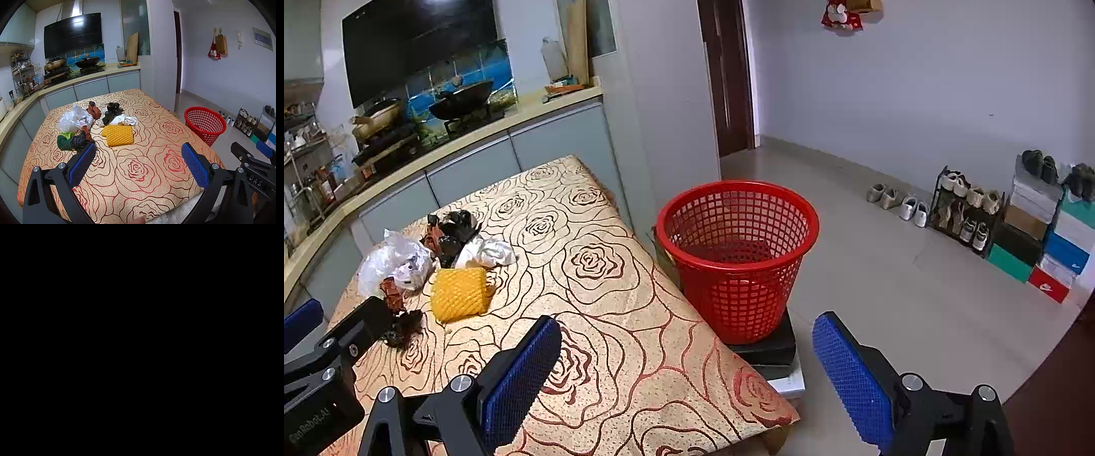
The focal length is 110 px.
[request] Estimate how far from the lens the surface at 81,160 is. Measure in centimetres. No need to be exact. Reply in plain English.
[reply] From the viewpoint of this photo, the surface at 81,160 is 7 cm away.
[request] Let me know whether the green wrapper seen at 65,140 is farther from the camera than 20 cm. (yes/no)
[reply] yes
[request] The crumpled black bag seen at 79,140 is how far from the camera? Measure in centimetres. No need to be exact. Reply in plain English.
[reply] Looking through the camera, the crumpled black bag seen at 79,140 is about 25 cm away.
